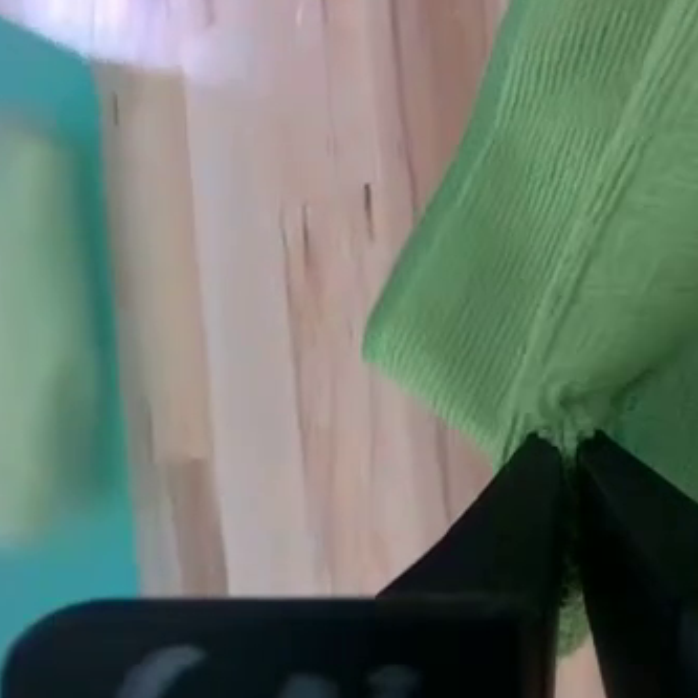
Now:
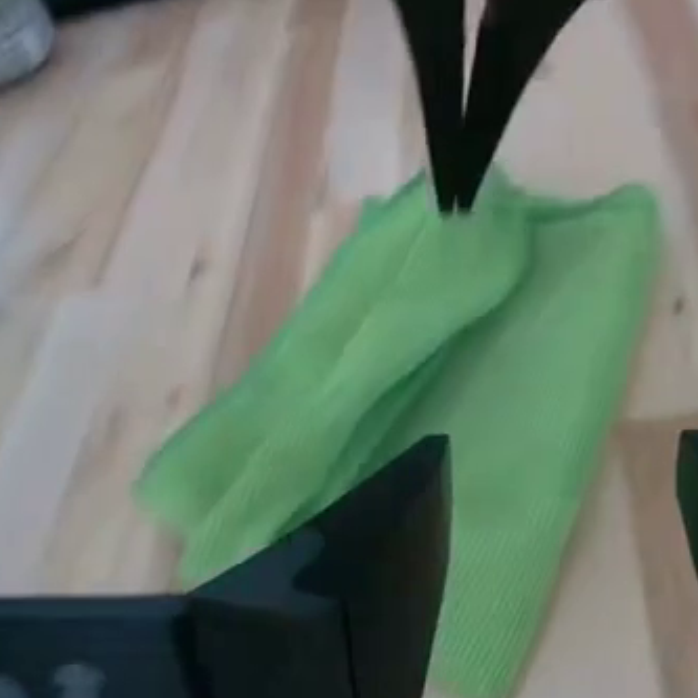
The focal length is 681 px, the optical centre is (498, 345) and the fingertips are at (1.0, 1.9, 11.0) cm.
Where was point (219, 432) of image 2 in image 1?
[456, 252]
